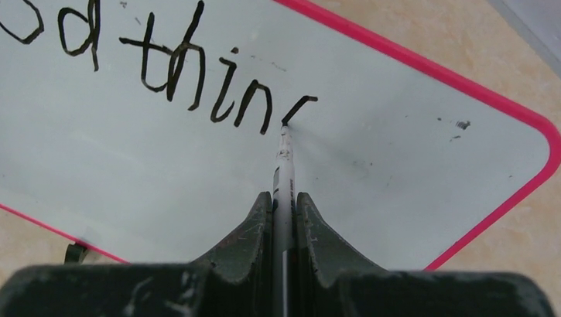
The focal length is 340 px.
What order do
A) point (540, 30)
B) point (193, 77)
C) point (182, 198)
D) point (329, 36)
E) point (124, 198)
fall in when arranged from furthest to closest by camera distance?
1. point (540, 30)
2. point (124, 198)
3. point (182, 198)
4. point (193, 77)
5. point (329, 36)

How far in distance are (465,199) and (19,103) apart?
0.298 meters

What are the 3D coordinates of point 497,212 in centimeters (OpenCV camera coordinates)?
(12.2, 3.0, 18.1)

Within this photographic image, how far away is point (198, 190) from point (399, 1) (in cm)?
35.3

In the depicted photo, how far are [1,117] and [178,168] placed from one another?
0.144 meters

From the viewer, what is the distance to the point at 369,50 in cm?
15.0

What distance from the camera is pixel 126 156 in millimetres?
243

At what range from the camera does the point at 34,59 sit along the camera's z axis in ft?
0.694

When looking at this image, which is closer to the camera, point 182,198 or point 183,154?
point 183,154

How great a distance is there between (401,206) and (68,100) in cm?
22.5

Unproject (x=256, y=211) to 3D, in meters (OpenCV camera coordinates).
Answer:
(-0.008, 0.018, 0.117)

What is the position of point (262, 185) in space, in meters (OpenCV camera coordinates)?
(-0.011, 0.018, 0.222)

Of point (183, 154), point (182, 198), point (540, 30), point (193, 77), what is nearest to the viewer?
point (193, 77)

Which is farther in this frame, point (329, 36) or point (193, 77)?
point (193, 77)

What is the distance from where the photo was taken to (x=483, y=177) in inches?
6.73

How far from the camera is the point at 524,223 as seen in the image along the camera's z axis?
401 mm

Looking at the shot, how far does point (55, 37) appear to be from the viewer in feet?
0.646

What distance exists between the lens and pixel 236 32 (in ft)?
0.535

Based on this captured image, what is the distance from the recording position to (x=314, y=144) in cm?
19.0

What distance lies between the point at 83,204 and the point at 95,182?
0.041 metres

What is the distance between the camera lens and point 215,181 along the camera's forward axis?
233 mm

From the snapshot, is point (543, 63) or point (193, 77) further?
point (543, 63)

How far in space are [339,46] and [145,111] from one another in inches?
5.04
